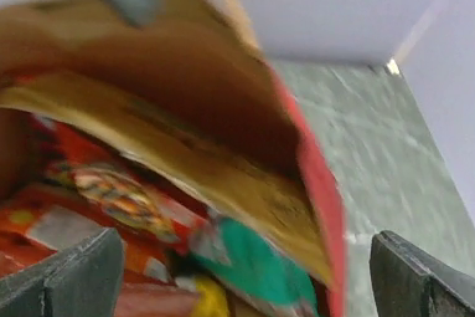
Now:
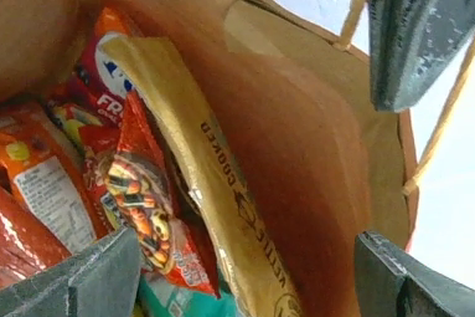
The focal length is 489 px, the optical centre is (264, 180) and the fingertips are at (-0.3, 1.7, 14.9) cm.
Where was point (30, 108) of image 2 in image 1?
[25, 182]
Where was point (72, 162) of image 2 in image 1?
[75, 200]
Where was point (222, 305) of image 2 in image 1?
[241, 229]
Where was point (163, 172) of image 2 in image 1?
[110, 158]
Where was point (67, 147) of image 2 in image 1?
[66, 192]
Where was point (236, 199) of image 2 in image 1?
[184, 143]
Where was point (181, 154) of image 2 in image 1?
[102, 135]
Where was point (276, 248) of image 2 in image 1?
[246, 158]
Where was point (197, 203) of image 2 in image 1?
[138, 160]
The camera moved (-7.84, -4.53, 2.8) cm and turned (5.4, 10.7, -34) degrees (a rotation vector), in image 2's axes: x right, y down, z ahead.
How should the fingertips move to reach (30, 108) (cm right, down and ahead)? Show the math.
Match in image 1: (25, 182)
Lens distortion: small
Corrected for the turn = (25, 182) rotated by (-5.4, -10.7, 34) degrees = (-60, 52)
Parallax in x = -60 − 30 = -90 px
Pixels from centre = -60 − 264 = -324 px
Depth = (focal length × move right − pixels from centre × move ahead) / parallax = (489 × (-7.84) − (-324) × 2.8) / (-90) = (-3833.76 − (-907.2)) / (-90) = -2926.56 / (-90) = 32.5 cm
Right of the camera ≈ -15.7 cm
Down from the camera ≈ -4.8 cm
Offset = (right, down, depth) − fingertips = (-15.7, -4.8, 32.5) − (-0.3, 1.7, 14.9) = (-15.4, -6.5, 17.6) cm
Would the fingertips close on that exact spot? no
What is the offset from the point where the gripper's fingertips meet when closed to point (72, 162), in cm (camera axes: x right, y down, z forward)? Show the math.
Match in image 1: (75, 200)
Lens distortion: small
Corrected for the turn = (75, 200) rotated by (-5.4, -10.7, 34) degrees = (-23, 100)
Parallax in x = -23 − 72 = -95 px
Pixels from centre = -23 − 264 = -287 px
Depth = (focal length × move right − pixels from centre × move ahead) / parallax = (489 × (-7.84) − (-287) × 2.8) / (-95) = (-3833.76 − (-803.6)) / (-95) = -3030.16 / (-95) = 31.9 cm
Right of the camera = (x − centre x) × depth / focal length = (72 − 264) × 31.9 / 489 = -12.5 cm
Down from the camera = (y − centre y) × depth / focal length = (162 − 180) × 31.9 / 489 = -1.2 cm
Offset = (right, down, depth) − fingertips = (-12.5, -1.2, 31.9) − (-0.3, 1.7, 14.9) = (-12.2, -2.9, 17.0) cm
Would the fingertips close on that exact spot? no
